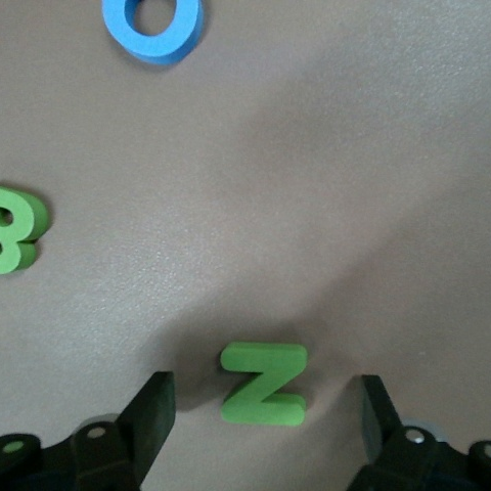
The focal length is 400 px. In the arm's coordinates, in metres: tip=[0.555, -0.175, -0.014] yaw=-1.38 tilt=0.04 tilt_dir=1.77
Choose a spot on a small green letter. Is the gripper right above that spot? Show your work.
Small green letter: at (5, 219)
Going straight down, the gripper lands at: (266, 399)
Gap right in the picture ≈ -0.096 m
Gap up in the picture ≈ 0.077 m
Picture right, in the arm's axes = (cos(yaw), sin(yaw)) = (cos(-1.38), sin(-1.38)) = (0.190, -0.982)
Picture up, in the arm's axes = (-sin(yaw), cos(yaw)) = (0.982, 0.190)
Move = gap right × picture right + gap up × picture up = -0.096 × (0.190, -0.982) + 0.077 × (0.982, 0.190) = (0.057, 0.109) m
New position = tip + move = (0.555, -0.175) + (0.057, 0.109) = (0.612, -0.066) m
Distance to move = √(0.057² + 0.109²) = 0.123 m
Lined up (within 0.02 m)? 0.123 ≥ 0.02, so no
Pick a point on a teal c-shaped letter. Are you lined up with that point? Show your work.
Teal c-shaped letter: at (167, 48)
Going straight down, the gripper lands at: (266, 399)
Gap right in the picture ≈ -0.029 m
Gap up in the picture ≈ 0.134 m
Picture right, in the arm's axes = (cos(yaw), sin(yaw)) = (cos(-1.38), sin(-1.38)) = (0.190, -0.982)
Picture up, in the arm's axes = (-sin(yaw), cos(yaw)) = (0.982, 0.190)
Move = gap right × picture right + gap up × picture up = -0.029 × (0.190, -0.982) + 0.134 × (0.982, 0.190) = (0.126, 0.054) m
New position = tip + move = (0.555, -0.175) + (0.126, 0.054) = (0.681, -0.121) m
Distance to move = √(0.126² + 0.054²) = 0.137 m
Lined up (within 0.02 m)? 0.137 ≥ 0.02, so no
